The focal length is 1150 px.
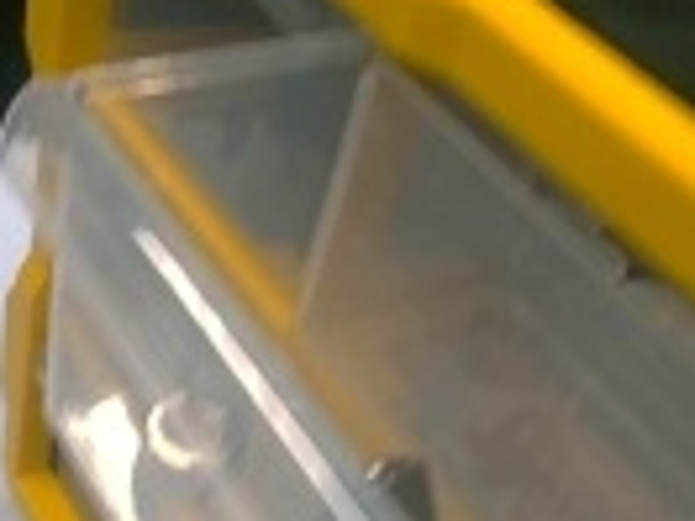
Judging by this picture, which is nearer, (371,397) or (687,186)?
(687,186)

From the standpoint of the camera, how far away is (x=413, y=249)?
24.5 centimetres

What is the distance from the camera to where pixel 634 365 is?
21.1cm

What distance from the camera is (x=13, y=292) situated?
16.41 inches

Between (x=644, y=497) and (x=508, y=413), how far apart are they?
0.034m

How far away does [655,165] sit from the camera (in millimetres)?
187

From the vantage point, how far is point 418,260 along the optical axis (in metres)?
0.245

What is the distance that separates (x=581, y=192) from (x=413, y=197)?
0.162 ft

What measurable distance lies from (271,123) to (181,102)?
23mm

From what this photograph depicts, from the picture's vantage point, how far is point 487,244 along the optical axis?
0.752ft

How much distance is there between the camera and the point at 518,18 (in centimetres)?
20.6

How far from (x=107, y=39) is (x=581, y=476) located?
191 mm

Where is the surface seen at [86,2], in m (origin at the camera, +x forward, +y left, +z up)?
(0.328, 0.075, 0.073)

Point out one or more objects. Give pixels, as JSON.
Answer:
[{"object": "pulled-out clear drawer", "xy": [392, 476]}]

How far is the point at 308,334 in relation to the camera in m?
0.273

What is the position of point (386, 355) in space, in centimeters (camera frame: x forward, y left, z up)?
(26.0, -0.8, -2.2)
